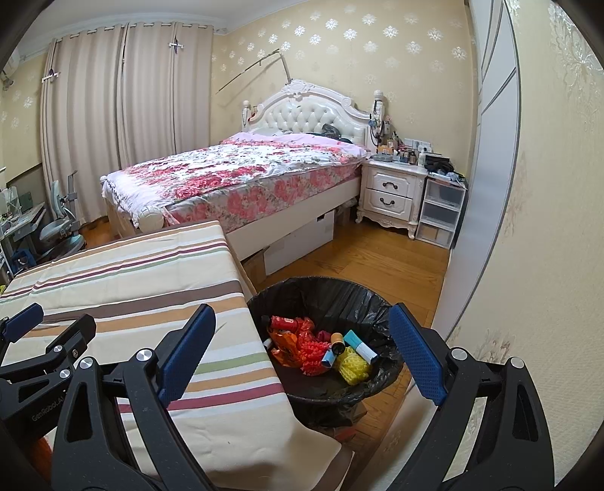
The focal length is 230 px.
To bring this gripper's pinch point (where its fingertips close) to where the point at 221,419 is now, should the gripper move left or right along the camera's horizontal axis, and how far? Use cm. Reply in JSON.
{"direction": "left", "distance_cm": 7.5}

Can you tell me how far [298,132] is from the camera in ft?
7.71

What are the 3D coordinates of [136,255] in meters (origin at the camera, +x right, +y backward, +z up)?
(-0.346, -0.392, -0.026)

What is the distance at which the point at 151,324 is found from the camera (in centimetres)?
24.9

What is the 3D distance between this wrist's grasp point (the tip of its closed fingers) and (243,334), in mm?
156

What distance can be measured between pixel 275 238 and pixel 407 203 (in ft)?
3.57

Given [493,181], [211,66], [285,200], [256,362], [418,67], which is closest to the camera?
[256,362]

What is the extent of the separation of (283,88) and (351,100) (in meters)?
0.87

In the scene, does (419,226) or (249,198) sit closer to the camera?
(249,198)

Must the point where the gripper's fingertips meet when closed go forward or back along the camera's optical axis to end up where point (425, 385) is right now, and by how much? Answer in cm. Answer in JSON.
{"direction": "back", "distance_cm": 6.4}

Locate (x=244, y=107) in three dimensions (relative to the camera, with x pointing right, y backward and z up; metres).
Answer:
(-0.797, -2.710, 1.843)

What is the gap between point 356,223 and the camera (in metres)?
1.99

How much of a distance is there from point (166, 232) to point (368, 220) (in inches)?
71.29

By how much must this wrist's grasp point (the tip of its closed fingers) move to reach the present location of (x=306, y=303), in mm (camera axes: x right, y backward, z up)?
(6, -337, -87)

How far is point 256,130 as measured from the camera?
8.095 feet

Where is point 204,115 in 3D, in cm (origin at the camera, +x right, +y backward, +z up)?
(-143.7, -278.8, 185.8)

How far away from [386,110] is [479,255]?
1892mm

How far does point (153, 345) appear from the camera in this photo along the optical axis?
0.22 m

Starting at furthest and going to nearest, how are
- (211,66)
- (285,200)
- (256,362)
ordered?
(211,66)
(285,200)
(256,362)

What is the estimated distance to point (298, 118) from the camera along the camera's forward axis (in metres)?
2.28

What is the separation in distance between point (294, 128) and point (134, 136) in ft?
6.56

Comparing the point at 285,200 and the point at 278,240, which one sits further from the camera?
the point at 278,240

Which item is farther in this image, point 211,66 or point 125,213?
point 211,66

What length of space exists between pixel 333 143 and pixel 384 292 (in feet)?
3.98

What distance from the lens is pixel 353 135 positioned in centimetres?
203.4

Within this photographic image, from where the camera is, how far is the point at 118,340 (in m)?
0.21

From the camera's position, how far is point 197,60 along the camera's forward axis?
2272 mm
